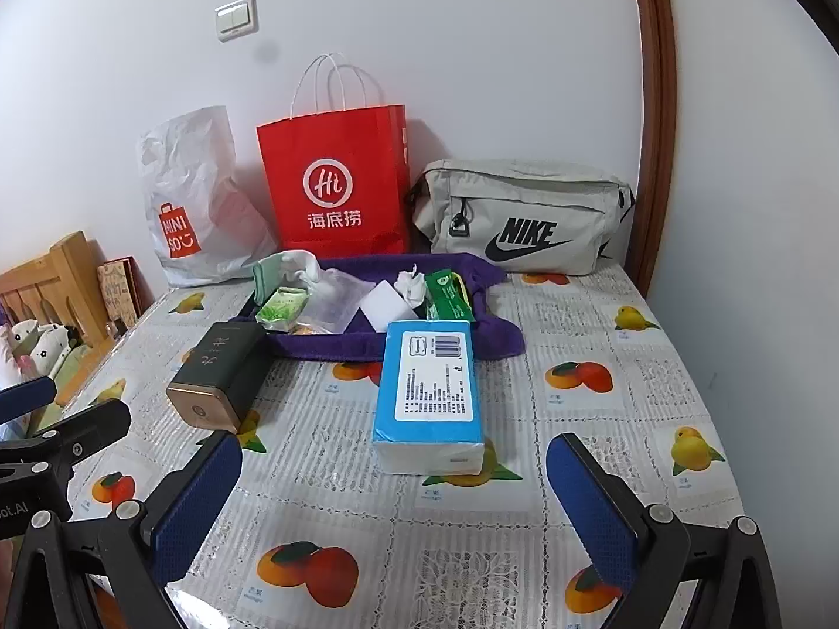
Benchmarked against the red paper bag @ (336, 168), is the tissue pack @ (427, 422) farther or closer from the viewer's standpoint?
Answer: closer
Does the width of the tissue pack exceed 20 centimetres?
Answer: no
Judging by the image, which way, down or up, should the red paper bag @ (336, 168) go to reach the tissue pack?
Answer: down
